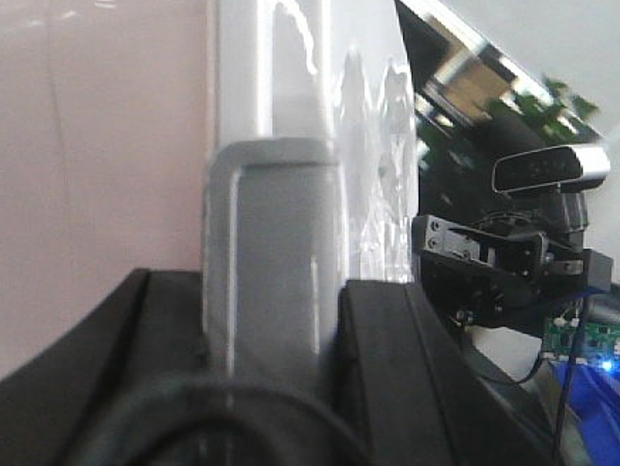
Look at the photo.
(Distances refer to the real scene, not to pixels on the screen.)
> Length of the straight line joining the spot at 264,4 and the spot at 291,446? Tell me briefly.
Somewhere around 65 millimetres.
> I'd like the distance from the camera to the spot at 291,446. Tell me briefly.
Roughly 90 millimetres from the viewpoint.
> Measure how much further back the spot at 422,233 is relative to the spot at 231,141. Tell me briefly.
Something like 316 millimetres.
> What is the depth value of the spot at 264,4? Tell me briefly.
Maybe 107 millimetres.
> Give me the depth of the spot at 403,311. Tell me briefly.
Close to 103 millimetres.
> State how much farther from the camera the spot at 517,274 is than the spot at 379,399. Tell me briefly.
355 millimetres.
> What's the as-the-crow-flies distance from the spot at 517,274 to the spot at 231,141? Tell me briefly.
Best guess: 372 millimetres.
